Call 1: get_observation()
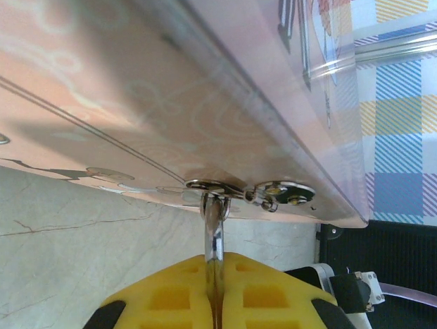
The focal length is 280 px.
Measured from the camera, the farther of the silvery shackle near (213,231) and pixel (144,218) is pixel (144,218).
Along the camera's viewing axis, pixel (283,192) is 3.1 in out.
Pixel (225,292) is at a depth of 2.6 in.
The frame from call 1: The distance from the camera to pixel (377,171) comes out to 24.6 in.
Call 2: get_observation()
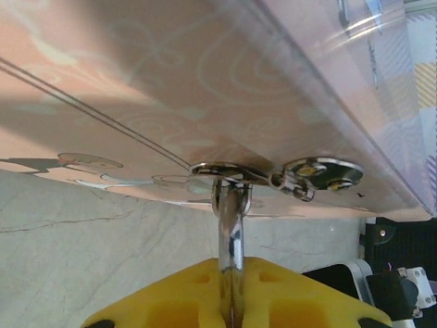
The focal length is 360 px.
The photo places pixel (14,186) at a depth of 4.6 in.
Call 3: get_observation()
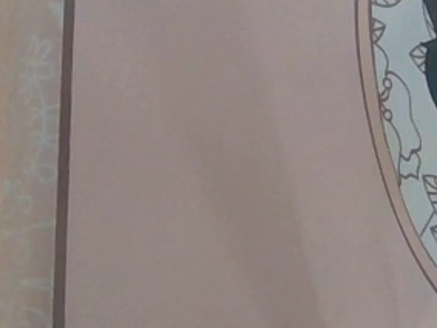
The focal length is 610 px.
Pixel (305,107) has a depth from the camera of 4.4 in.
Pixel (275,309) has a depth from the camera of 3.8 in.
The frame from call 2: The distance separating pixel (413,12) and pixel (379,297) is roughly 26.3 in.
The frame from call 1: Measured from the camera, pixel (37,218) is 4.1 in away.
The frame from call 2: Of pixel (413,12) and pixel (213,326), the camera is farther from pixel (413,12).
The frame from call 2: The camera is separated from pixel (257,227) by 9.8 in.
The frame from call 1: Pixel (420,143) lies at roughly 23.6 in from the camera.
